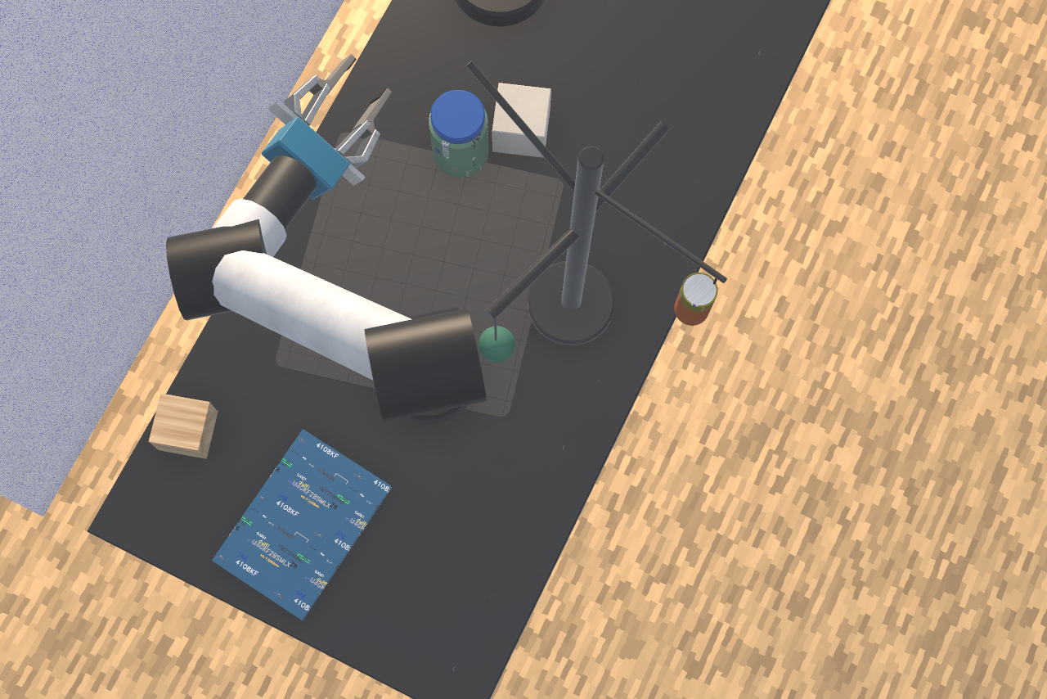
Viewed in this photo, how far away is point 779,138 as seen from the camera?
9.148ft

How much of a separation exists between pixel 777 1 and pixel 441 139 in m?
0.492

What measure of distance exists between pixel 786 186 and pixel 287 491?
137.3 cm

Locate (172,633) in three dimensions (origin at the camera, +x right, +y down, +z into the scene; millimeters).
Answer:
(-599, 485, 2541)

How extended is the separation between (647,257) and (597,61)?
265 millimetres

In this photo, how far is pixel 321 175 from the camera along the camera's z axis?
5.255 feet

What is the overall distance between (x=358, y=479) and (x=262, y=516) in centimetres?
11.7

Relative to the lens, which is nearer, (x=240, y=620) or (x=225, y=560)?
(x=225, y=560)

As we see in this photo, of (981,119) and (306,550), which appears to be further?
(981,119)

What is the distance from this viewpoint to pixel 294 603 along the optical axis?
66.41 inches

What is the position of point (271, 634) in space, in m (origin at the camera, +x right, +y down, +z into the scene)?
(-0.429, 0.486, 2.542)

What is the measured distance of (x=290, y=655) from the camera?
253.4cm

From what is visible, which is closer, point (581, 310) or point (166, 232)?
point (581, 310)

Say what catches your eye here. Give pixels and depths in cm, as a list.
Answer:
- jar (459, 133): 172.1 cm
- book (302, 524): 171.0 cm

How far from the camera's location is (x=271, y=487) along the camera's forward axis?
1721mm

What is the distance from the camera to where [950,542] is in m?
2.595

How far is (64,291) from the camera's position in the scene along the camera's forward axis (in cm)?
225.1

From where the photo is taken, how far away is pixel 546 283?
1.783 m
